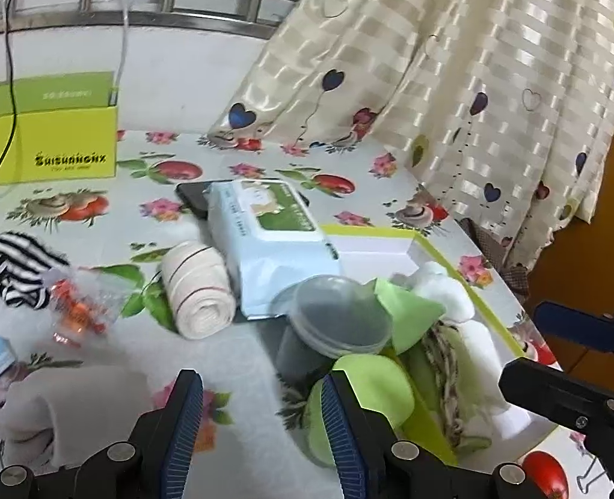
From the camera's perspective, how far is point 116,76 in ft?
1.638

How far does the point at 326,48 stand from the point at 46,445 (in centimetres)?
62.9

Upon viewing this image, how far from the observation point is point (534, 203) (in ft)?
2.818

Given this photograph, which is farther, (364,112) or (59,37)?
(364,112)

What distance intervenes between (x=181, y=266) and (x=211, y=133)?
42.8 cm

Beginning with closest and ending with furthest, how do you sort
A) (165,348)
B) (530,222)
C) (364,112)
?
(165,348)
(364,112)
(530,222)

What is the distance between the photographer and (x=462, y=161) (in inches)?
32.86

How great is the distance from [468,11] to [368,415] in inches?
30.77

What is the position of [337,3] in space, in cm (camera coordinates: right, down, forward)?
(6.5, -42.0, 52.8)

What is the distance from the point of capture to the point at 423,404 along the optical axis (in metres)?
0.221

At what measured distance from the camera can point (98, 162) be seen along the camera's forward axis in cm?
40.4

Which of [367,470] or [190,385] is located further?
[190,385]

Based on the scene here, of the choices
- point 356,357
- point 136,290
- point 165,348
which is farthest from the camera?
point 136,290

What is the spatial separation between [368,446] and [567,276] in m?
1.094

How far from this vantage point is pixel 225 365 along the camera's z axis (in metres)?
0.244

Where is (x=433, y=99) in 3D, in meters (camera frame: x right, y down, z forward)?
(0.268, -0.311, 0.691)

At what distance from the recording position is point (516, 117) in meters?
0.729

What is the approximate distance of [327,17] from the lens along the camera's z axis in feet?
1.776

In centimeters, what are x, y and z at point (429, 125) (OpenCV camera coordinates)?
(25.7, -25.8, 71.0)

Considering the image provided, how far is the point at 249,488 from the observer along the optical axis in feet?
0.573

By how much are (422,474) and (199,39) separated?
0.631 m

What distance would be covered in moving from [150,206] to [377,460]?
38.0cm

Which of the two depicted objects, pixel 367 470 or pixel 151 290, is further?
pixel 151 290
